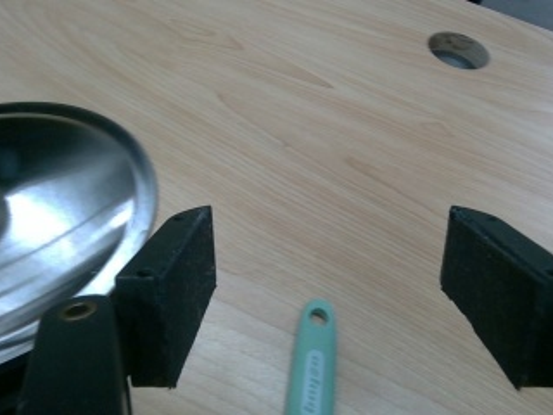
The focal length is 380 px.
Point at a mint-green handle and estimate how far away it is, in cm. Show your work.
Pixel: (310, 363)
Edges: (293, 356), (336, 358)
Span in the image = sqrt((336 - 293)^2 + (358 - 356)^2) = 43 px
Real span: about 1.7 cm
Distance from the camera = focal length * real span / span in the image = 380 * 1.7 / 43 = 15.0 cm
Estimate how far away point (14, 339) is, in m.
0.143
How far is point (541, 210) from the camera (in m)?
0.212
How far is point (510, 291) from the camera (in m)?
0.075
